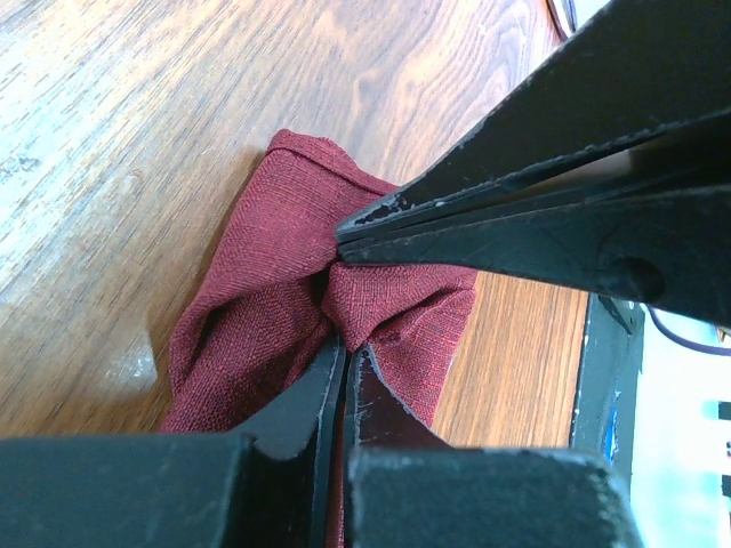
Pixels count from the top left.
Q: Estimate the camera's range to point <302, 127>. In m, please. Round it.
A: Roughly 0.16 m
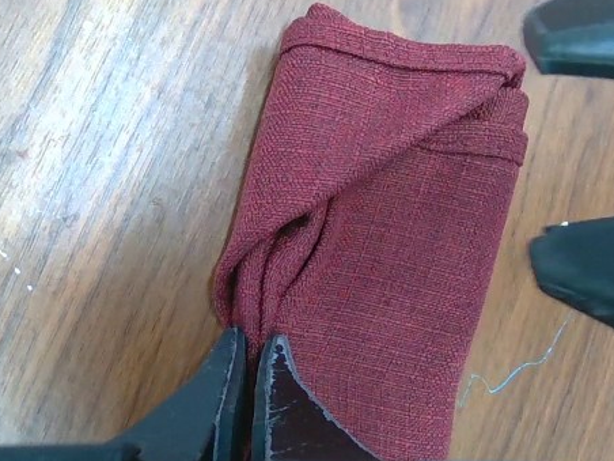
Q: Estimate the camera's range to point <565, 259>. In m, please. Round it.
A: Roughly 0.09 m
